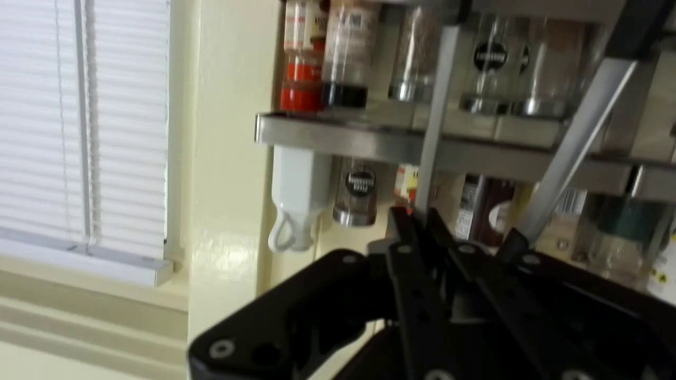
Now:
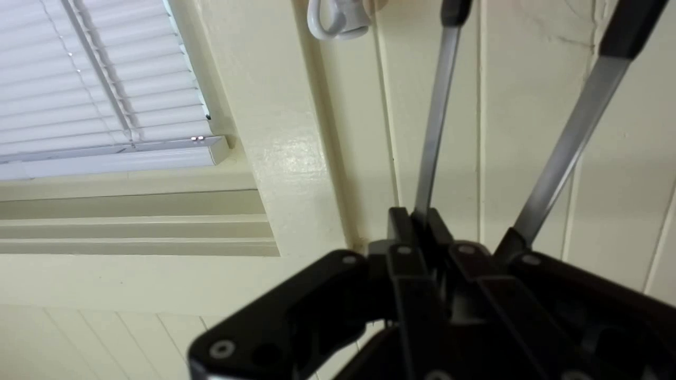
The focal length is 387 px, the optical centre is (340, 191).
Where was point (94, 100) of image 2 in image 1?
[69, 202]
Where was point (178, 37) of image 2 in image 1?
[165, 183]
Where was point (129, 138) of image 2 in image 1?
[85, 241]
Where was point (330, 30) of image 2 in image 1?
[282, 246]
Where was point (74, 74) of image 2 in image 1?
[62, 179]
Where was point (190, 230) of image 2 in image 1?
[108, 340]
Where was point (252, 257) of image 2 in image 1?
out of view
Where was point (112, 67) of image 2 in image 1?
[98, 185]
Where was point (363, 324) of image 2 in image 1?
on the gripper
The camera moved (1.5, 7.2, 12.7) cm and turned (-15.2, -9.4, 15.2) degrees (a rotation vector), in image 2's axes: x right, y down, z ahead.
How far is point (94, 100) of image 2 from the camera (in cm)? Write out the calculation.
Match in image 1: (69, 202)
Lens distortion: small
With the camera's turn undone = (69, 202) rotated by (15.2, 9.4, -15.2) degrees = (151, 160)
Shift in y = 160 − 100 = 60 px
Pixels from centre = 160 − 191 = -31 px
Depth = (focal length × move down − pixels from centre × move ahead) / shift = (387 × 7.2 − (-31) × 12.7) / 60 = (2786.4 − (-393.7)) / 60 = 3180.1 / 60 = 53.0 cm
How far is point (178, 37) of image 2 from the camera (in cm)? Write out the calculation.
Match in image 1: (165, 183)
Lens distortion: small
With the camera's turn undone = (165, 183) rotated by (15.2, 9.4, -15.2) degrees = (224, 119)
Shift in y = 119 − 37 = 82 px
Pixels from centre = 119 − 191 = -72 px
Depth = (focal length × move down − pixels from centre × move ahead) / shift = (387 × 7.2 − (-72) × 12.7) / 82 = (2786.4 − (-914.4)) / 82 = 3700.8 / 82 = 45.1 cm
